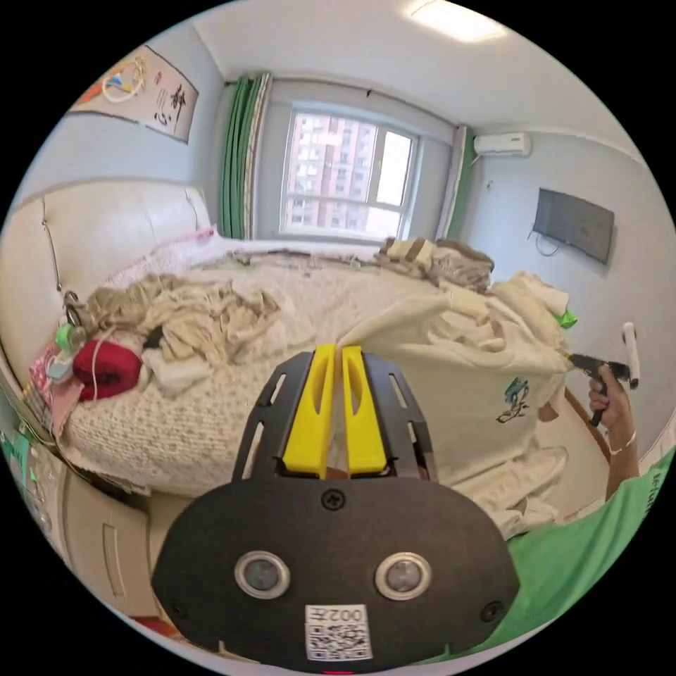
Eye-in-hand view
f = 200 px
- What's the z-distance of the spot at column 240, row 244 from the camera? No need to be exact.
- Roughly 134 cm from the viewpoint.
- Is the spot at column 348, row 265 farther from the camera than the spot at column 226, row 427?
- Yes
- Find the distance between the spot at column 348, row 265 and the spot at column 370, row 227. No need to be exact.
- 165 cm
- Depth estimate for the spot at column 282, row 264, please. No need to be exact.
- Somewhere near 104 cm.
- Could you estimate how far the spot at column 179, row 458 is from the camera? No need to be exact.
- Approximately 24 cm.
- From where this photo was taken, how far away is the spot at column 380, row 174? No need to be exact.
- Somewhere near 198 cm.
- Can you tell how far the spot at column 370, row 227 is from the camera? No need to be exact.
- 236 cm from the camera.
